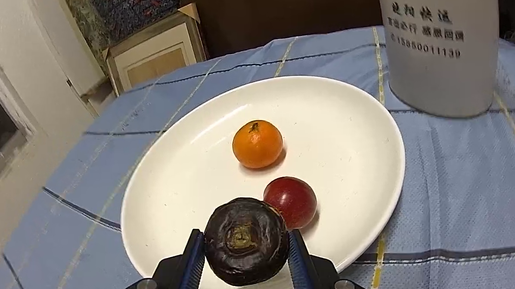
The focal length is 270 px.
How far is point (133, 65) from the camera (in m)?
1.232
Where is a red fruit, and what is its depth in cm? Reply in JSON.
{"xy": [290, 201], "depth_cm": 17.0}
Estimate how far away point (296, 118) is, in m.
0.283
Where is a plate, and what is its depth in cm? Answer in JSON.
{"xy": [167, 186], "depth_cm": 27.6}
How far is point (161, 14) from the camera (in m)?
1.138
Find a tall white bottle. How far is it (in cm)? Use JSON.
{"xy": [435, 5], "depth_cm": 14.8}
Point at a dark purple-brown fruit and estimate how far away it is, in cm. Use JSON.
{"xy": [246, 241], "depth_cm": 11.2}
